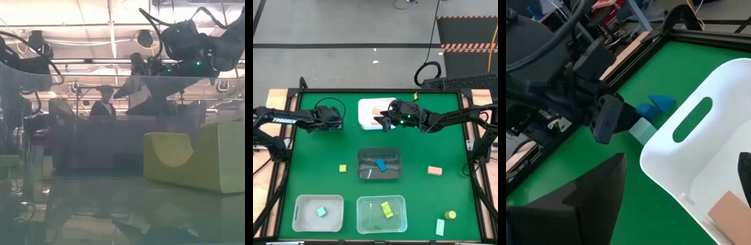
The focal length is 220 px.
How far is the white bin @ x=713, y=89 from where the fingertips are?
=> It's 12 cm.
